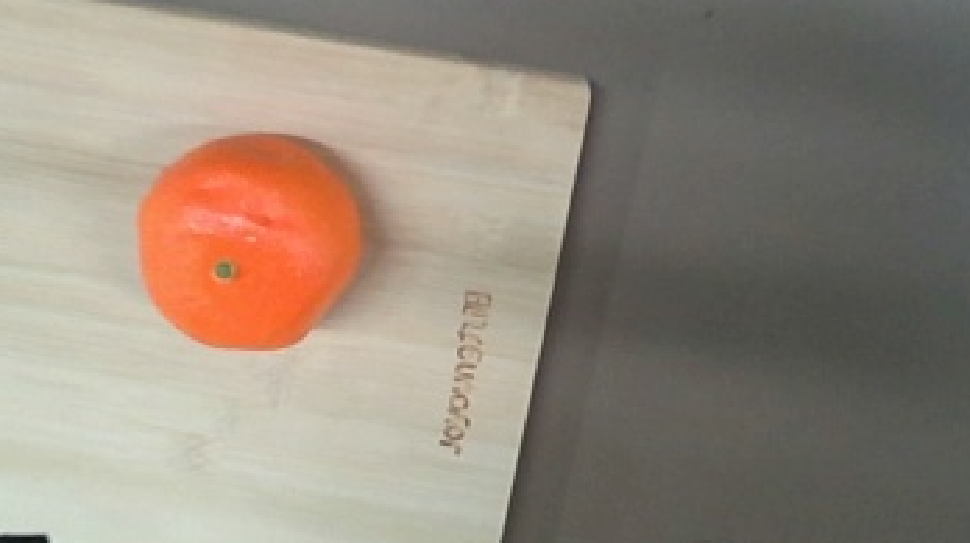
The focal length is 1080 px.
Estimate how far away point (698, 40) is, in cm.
38.5
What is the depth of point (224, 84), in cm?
39.0
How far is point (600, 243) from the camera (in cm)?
41.1
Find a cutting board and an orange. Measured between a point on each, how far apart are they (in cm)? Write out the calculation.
Cutting board: at (330, 474), depth ≈ 43.7 cm
Orange: at (249, 226), depth ≈ 34.8 cm
Offset in the image plane ≈ 10.4 cm
Depth offset = 43.7 - 34.8 = 8.9 cm
Distance = sqrt(offset in the image plane^2 + depth offset^2) = sqrt(10.4^2 + 8.9^2) = 13.7 cm
